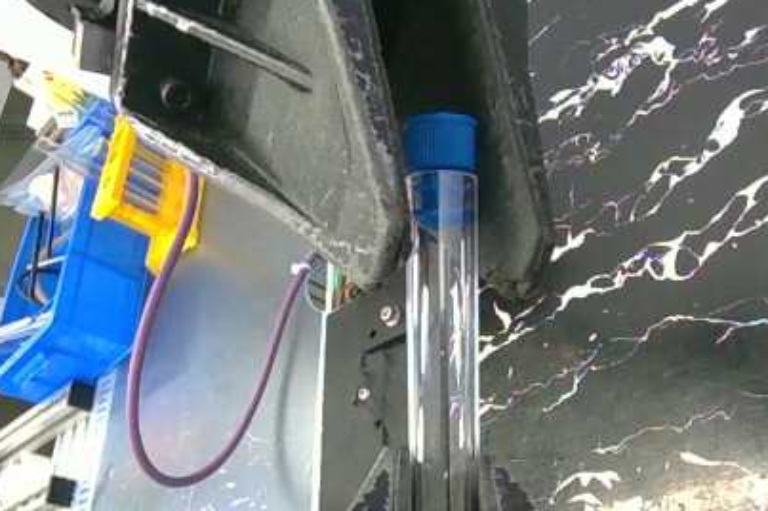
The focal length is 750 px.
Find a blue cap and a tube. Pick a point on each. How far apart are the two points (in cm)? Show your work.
Blue cap: at (439, 140), depth ≈ 12.8 cm
Tube: at (443, 264), depth ≈ 12.8 cm
Gap in the image plane ≈ 2.1 cm
Depth gap = 12.8 − 12.8 = 0.0 cm
Total distance = √(gap in the image plane² + depth gap²) = √(2.1² + 0.0²) = 2.1 cm
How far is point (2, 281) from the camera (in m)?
2.204
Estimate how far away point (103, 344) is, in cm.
75.4
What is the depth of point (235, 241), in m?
0.704
